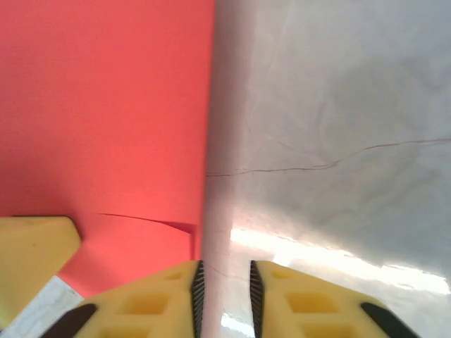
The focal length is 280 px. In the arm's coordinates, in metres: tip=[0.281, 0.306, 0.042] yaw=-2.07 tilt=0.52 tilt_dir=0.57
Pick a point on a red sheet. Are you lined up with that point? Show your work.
Red sheet: at (103, 84)
Going straight down, the gripper lands at: (259, 235)
Error right in the picture ≈ -0.063 m
Error up in the picture ≈ 0.065 m
Picture right, in the arm's axes = (cos(yaw), sin(yaw)) = (cos(-2.07), sin(-2.07)) = (-0.479, -0.878)
Picture up, in the arm's axes = (-sin(yaw), cos(yaw)) = (0.878, -0.479)
Move = error right × picture right + error up × picture up = -0.063 × (-0.479, -0.878) + 0.065 × (0.878, -0.479) = (0.087, 0.024) m
New position = tip + move = (0.281, 0.306) + (0.087, 0.024) = (0.368, 0.330) m
Distance to move = √(0.087² + 0.024²) = 0.090 m
Lined up (within 0.02 m)? 0.090 ≥ 0.02, so no
